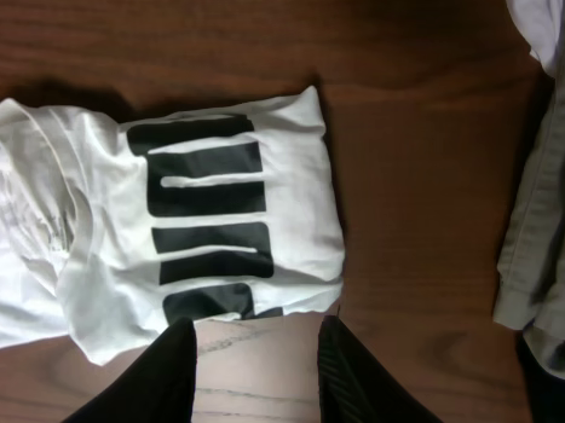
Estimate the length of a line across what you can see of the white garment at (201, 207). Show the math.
Real size ≈ 24.5 cm
Edges: (9, 238), (330, 188)
Size in the image = √((330 − 9)² + (238 − 188)²) = 325 px
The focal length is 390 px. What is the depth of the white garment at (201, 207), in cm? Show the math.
Distance from the camera = focal length × real size ÷ size in the image = 390 × 24.5 ÷ 325 = 29.4 cm
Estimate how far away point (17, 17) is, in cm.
29.2
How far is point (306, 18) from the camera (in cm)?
29.0
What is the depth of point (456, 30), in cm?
28.9
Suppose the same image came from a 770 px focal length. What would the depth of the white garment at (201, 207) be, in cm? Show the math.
Distance from the camera = focal length × real size ÷ size in the image = 770 × 24.5 ÷ 325 = 58.0 cm
